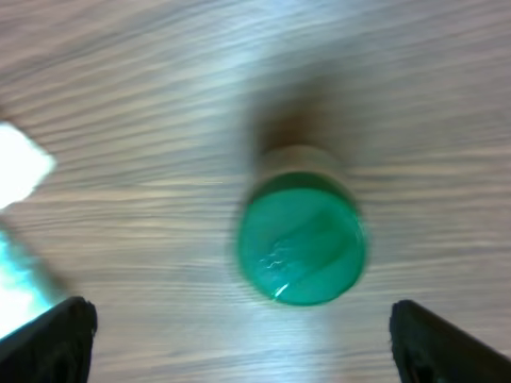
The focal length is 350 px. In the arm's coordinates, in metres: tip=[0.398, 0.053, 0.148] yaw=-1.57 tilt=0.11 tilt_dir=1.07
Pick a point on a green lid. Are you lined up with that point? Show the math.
Green lid: pixel (301, 246)
Spot straight below the gripper: (266, 209)
Offset right in the image ≈ 0.017 m
Offset up in the image ≈ -0.017 m
Image right, in the arm's axes = (cos(yaw), sin(yaw)) = (cos(-1.57), sin(-1.57)) = (0.001, -1.000)
Image up, in the arm's axes = (-sin(yaw), cos(yaw)) = (1.000, 0.001)
Move = offset right × image right + offset up × image up = 0.017 × (0.001, -1.000) + (-0.017) × (1.000, 0.001) = (-0.017, -0.017) m
Goal = tip + move = (0.398, 0.053) + (-0.017, -0.017) = (0.381, 0.036) m
Distance to move = √((-0.017)² + (-0.017)²) = 0.024 m
Lined up (within 0.02 m)? 0.024 ≥ 0.02, so no
